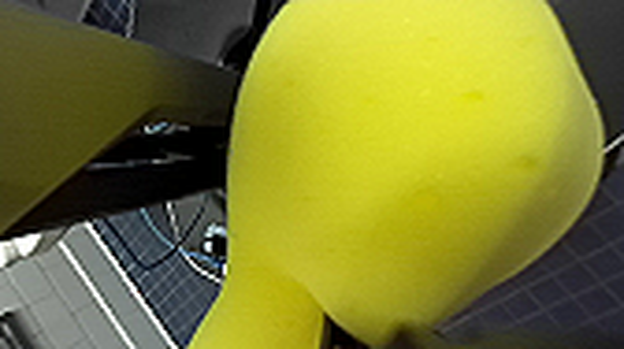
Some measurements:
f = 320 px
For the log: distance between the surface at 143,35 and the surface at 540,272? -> 75.5 centimetres
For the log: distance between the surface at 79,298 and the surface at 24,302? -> 12.9 centimetres
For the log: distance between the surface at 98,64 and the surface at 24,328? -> 108.4 centimetres
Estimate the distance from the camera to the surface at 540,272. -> 53.7 centimetres
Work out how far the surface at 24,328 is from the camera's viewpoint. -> 84.5 centimetres
